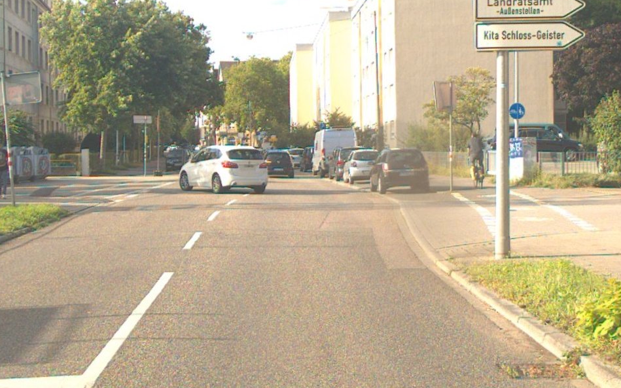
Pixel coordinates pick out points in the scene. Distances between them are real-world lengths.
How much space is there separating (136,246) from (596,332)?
10411 millimetres

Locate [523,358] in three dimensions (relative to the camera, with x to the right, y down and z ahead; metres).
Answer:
(1.63, 1.20, 8.14)

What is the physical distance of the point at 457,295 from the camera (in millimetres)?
11352

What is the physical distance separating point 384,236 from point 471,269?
4.77 metres

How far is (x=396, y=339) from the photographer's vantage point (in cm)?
881

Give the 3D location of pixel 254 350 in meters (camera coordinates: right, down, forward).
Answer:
(-0.44, 1.17, 8.31)

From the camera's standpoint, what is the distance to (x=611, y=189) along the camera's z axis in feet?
103

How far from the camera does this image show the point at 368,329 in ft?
30.5

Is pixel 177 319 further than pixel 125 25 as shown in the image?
No

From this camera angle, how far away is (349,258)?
14742 millimetres

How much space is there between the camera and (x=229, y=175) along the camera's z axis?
115 ft

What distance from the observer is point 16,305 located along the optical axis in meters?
11.1

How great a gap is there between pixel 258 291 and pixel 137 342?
320cm

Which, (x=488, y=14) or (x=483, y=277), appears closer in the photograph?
(x=483, y=277)

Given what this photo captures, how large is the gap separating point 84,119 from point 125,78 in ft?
11.7

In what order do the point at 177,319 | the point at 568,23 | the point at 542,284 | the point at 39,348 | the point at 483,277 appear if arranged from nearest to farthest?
the point at 39,348 < the point at 177,319 < the point at 542,284 < the point at 483,277 < the point at 568,23

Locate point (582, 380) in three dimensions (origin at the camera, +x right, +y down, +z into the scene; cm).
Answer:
(188, 123, 739)

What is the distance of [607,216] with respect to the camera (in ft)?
69.1

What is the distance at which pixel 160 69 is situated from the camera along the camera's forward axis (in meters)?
64.6

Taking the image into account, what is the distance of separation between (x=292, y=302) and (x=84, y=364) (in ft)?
11.3

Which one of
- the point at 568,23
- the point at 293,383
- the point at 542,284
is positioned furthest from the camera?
the point at 568,23

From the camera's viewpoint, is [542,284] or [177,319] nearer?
[177,319]

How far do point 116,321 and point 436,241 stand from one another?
7.70 metres
